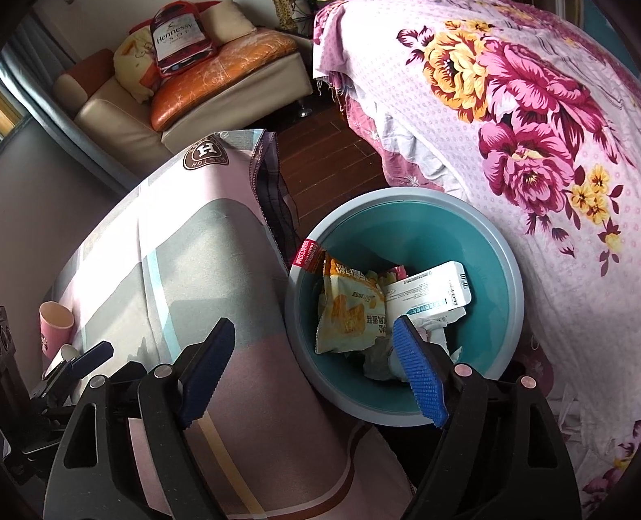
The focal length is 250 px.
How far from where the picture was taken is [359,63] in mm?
329

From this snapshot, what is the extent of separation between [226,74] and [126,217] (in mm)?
715

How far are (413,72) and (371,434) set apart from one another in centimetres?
45.6

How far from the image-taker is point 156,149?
0.761m

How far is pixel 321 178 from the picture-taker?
0.854m

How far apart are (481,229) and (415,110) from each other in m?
0.208

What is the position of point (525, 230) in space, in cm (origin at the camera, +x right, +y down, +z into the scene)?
(24.2, -3.4, 22.1)

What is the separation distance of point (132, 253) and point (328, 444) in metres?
0.311

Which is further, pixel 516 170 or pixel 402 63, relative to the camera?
pixel 402 63

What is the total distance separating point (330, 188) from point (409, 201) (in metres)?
0.601

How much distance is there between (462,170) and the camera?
0.956ft

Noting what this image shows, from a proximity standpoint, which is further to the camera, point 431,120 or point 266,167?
point 266,167

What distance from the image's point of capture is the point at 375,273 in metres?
0.387

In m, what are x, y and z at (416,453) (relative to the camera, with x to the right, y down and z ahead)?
(0.119, 0.237, 0.221)

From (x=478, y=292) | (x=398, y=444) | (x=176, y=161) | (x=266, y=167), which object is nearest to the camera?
(x=398, y=444)

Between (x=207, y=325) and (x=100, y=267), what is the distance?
0.261m

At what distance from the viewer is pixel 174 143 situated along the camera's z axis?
2.577 feet

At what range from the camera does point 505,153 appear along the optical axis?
19.8 centimetres

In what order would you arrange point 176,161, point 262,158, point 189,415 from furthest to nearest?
point 262,158, point 176,161, point 189,415

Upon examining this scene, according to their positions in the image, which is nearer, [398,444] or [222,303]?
[222,303]

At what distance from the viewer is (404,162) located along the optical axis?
0.463 m

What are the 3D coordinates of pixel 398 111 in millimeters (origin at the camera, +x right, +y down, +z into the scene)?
(128, -240, 340)

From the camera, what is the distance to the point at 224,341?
3.94 inches
